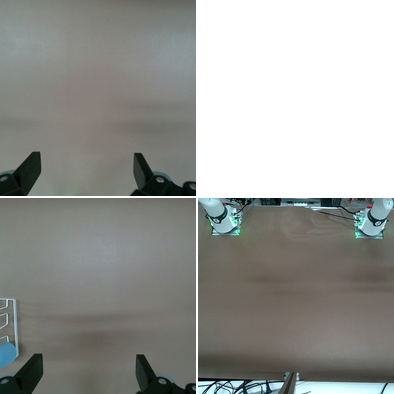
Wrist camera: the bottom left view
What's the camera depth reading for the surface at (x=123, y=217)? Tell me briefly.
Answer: Depth: 546 mm.
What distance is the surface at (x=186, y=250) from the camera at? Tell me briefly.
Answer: It's about 550 mm away.
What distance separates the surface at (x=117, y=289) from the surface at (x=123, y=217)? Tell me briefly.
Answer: Straight line: 250 mm.
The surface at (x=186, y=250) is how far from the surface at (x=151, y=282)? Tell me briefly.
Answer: Looks like 163 mm.
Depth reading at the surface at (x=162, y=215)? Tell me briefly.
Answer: 540 mm.
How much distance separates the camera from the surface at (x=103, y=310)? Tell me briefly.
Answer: Roughly 586 mm from the viewpoint.
